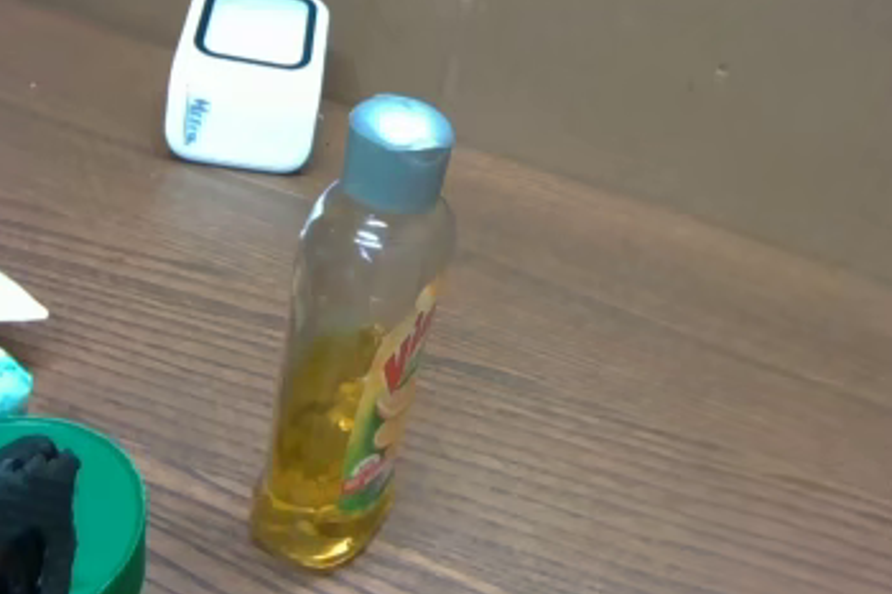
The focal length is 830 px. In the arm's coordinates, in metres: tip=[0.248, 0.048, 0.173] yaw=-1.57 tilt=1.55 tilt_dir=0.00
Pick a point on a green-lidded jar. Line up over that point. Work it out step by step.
Green-lidded jar: pixel (110, 534)
Going straight down, the gripper lands: below the image
Error right in the image ≈ -0.069 m
Error up in the image ≈ 0.063 m
Image right, in the arm's axes = (cos(yaw), sin(yaw)) = (cos(-1.57), sin(-1.57)) = (0.001, -1.000)
Image up, in the arm's axes = (-sin(yaw), cos(yaw)) = (1.000, 0.001)
Move = error right × image right + error up × image up = -0.069 × (0.001, -1.000) + 0.063 × (1.000, 0.001) = (0.063, 0.069) m
Target = tip + move = (0.248, 0.048) + (0.063, 0.069) = (0.311, 0.117) m
Length of the move = √(0.063² + 0.069²) = 0.093 m
Already lined up (within 0.02 m)? 0.093 ≥ 0.02, so no
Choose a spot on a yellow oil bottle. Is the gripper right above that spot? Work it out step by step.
Yellow oil bottle: pixel (360, 350)
Going straight down, the gripper lands: below the image
Error right in the image ≈ -0.024 m
Error up in the image ≈ 0.129 m
Image right, in the arm's axes = (cos(yaw), sin(yaw)) = (cos(-1.57), sin(-1.57)) = (0.001, -1.000)
Image up, in the arm's axes = (-sin(yaw), cos(yaw)) = (1.000, 0.001)
Move = error right × image right + error up × image up = -0.024 × (0.001, -1.000) + 0.129 × (1.000, 0.001) = (0.129, 0.024) m
Target = tip + move = (0.248, 0.048) + (0.129, 0.024) = (0.377, 0.072) m
Length of the move = √(0.129² + 0.024²) = 0.131 m
Lined up (within 0.02 m)? 0.131 ≥ 0.02, so no
